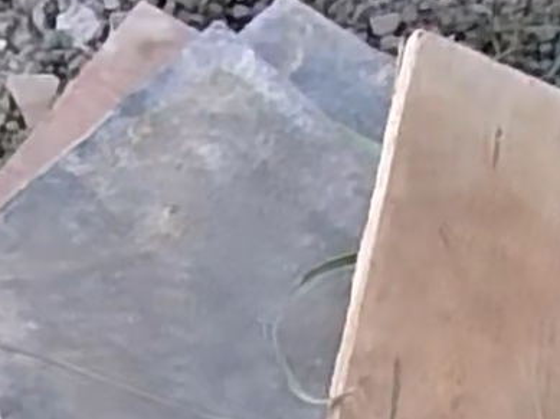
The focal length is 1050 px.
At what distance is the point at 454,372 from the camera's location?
47.4 centimetres

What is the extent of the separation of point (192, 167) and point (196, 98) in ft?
0.14

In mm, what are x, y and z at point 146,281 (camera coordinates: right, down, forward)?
(-67, 36, 536)

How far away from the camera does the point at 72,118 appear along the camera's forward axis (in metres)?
0.60

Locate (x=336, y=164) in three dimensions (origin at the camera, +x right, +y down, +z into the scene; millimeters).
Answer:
(30, -23, 554)

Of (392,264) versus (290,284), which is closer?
(392,264)

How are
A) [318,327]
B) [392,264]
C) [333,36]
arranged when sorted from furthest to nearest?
1. [333,36]
2. [318,327]
3. [392,264]

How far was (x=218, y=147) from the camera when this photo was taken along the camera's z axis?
1.847 feet

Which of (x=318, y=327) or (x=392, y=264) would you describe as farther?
(x=318, y=327)

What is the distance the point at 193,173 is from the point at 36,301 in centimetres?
10.2

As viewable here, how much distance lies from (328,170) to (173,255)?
0.09 metres

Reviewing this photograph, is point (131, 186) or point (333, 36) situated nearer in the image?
point (131, 186)

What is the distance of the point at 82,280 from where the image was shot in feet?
1.76

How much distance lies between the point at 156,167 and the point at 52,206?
0.06 m

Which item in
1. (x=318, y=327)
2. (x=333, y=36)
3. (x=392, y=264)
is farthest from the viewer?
(x=333, y=36)

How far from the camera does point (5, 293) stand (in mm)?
536

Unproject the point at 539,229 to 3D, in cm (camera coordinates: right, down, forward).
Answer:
(12.8, 1.0, 51.2)

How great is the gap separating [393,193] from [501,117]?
0.249 feet

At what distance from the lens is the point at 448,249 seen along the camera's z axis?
0.49 meters

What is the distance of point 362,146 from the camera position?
1.819ft

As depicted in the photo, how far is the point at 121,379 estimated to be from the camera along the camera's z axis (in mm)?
520

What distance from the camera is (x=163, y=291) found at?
53.3 cm

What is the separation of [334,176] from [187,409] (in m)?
0.14
